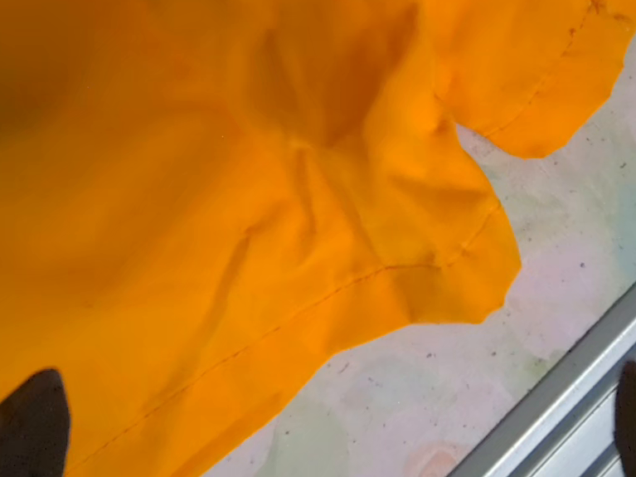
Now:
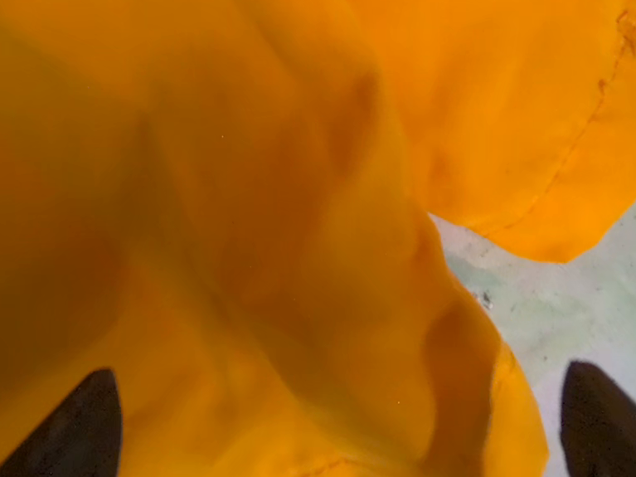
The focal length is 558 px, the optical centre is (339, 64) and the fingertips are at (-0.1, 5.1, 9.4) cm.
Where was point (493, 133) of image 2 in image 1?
[494, 60]
